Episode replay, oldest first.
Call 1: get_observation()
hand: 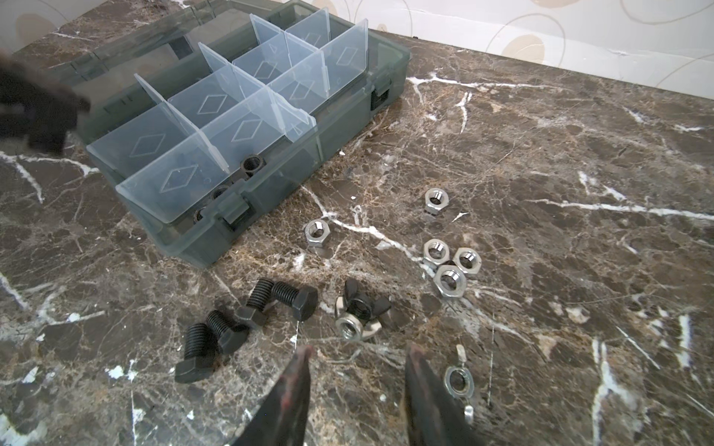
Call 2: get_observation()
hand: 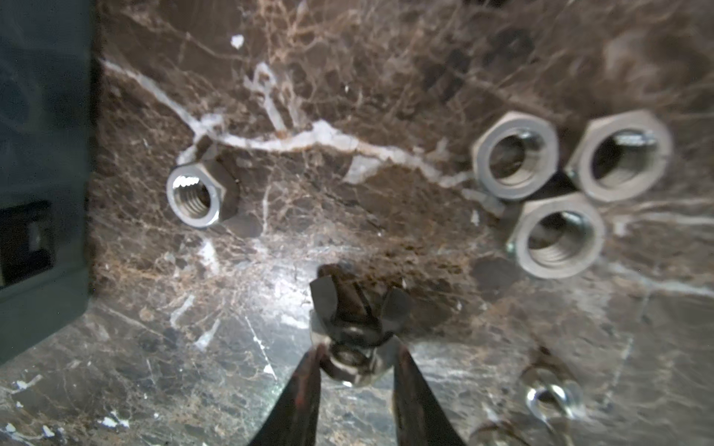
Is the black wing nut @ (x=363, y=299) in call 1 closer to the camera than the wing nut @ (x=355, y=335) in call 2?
Nope.
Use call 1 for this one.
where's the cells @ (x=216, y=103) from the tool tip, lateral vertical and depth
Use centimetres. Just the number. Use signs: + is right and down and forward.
(-15.2, -7.3, 23.0)
